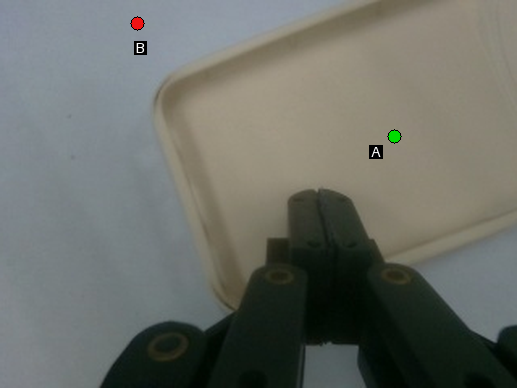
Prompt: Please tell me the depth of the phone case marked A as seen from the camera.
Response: 11.3 cm

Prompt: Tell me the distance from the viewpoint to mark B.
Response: 12.8 cm

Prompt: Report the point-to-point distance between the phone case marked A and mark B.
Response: 9.9 cm

